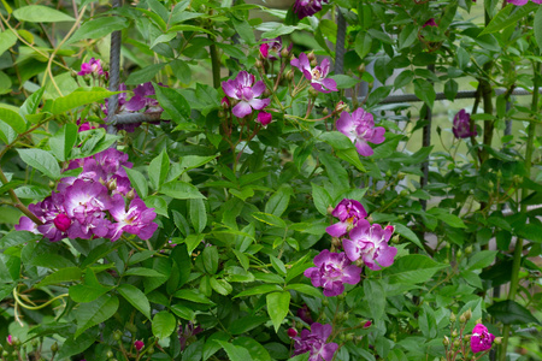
The rose flower cluster seen at (92, 203) — depth? Use a full sentence.
=> The picture puts the rose flower cluster seen at (92, 203) at a depth of 144 cm.
